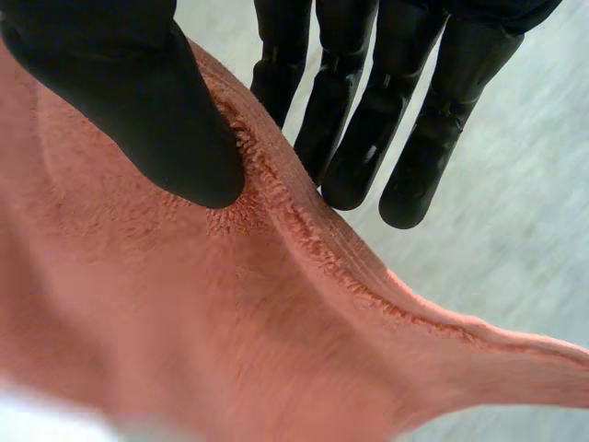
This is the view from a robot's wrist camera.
Pixel (x=467, y=186) or pixel (x=234, y=36), farther from camera? Reply in plain English.
The farther one is pixel (x=234, y=36).
Would pixel (x=250, y=72) be more than 300 millimeters from the camera in this shot? (Y/N)
Y.
What is the depth separation between pixel (x=451, y=229) and pixel (x=249, y=30), the farther of the two? I need it in millimetres. Reply in plain English.
Around 115 millimeters, I think.
Can you tell me which is farther away, pixel (x=571, y=27) or pixel (x=472, y=294)? Reply in plain English.
Pixel (x=571, y=27) is further away.
